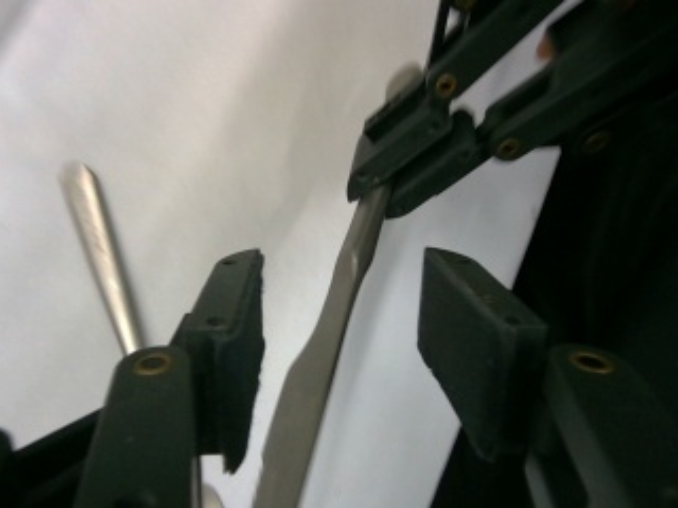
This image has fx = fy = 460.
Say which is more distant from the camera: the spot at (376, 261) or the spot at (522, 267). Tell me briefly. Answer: My answer is the spot at (522, 267).
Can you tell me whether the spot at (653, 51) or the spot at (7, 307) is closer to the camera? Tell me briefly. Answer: Closer: the spot at (653, 51)
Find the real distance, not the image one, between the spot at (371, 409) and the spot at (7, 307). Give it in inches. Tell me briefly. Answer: 5.9 inches
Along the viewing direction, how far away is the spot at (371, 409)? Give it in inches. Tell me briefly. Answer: Maybe 7.2 inches.
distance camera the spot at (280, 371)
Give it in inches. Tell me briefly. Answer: I'd say 7.1 inches.
